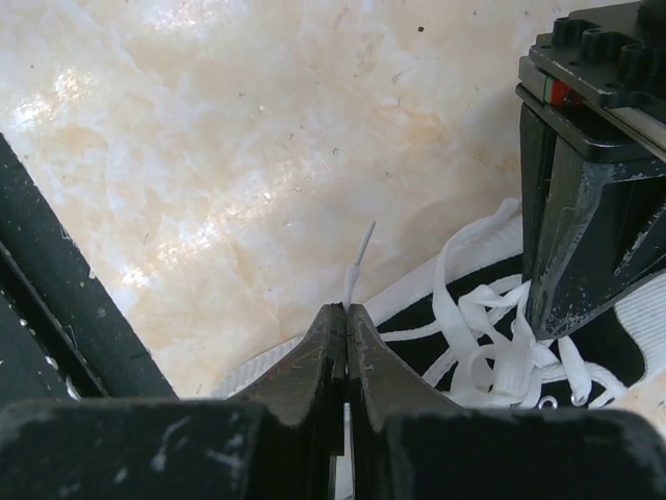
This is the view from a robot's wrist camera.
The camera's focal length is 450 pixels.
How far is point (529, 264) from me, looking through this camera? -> Somewhere near 155 mm.
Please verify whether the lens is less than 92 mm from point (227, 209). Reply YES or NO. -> NO
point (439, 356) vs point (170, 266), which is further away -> Looks like point (170, 266).
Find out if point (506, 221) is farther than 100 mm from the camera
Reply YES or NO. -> YES
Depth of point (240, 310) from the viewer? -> Depth: 232 mm.
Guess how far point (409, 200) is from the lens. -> Close to 226 mm.
